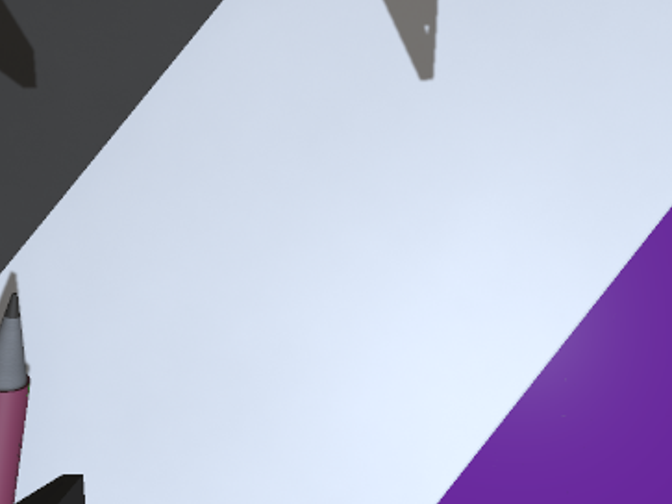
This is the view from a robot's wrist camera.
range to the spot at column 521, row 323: 23.4 cm
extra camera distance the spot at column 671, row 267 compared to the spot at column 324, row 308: 79.1 cm
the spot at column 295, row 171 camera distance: 21.8 cm
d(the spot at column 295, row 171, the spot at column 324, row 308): 4.5 cm
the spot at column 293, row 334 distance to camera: 23.4 cm
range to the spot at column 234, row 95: 21.2 cm
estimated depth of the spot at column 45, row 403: 23.9 cm
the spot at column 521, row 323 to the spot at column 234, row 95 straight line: 11.5 cm
